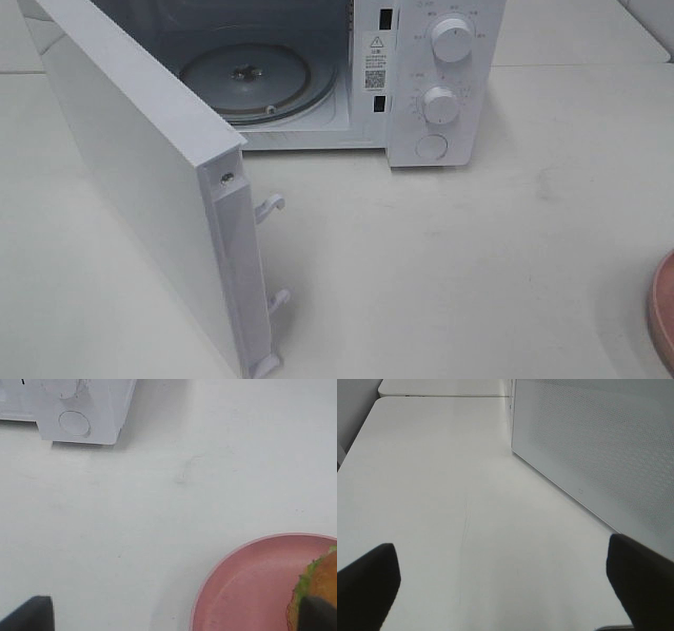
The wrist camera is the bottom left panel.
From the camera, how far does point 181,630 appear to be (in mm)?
380

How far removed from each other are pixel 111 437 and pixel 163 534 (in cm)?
14.6

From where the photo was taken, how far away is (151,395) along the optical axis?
625 millimetres

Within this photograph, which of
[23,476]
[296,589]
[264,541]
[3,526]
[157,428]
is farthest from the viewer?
[157,428]

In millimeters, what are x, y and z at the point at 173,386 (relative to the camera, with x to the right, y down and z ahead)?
(8, -175, 639)

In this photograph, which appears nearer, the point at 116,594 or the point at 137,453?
the point at 116,594

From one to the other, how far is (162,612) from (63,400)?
10.25 inches

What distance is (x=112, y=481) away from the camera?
0.508 m

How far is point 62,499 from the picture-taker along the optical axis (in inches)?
19.26

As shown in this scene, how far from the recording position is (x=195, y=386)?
2.095 ft

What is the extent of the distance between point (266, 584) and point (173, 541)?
0.342 ft

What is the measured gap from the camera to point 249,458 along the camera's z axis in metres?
0.531

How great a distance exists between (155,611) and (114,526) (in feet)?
0.362

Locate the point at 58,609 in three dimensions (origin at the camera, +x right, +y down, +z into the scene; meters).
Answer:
(-0.101, 0.096, 0.396)

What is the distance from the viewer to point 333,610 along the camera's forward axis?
108 mm

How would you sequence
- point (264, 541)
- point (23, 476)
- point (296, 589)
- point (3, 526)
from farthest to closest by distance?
1. point (23, 476)
2. point (3, 526)
3. point (264, 541)
4. point (296, 589)

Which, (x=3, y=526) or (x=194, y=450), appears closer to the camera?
(x=3, y=526)

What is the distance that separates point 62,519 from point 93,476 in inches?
2.82

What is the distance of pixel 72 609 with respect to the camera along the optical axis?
0.397m

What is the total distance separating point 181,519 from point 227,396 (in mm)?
241

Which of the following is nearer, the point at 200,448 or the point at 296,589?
the point at 296,589

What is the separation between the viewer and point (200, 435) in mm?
563

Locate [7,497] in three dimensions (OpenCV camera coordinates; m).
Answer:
(-0.181, -0.008, 0.492)
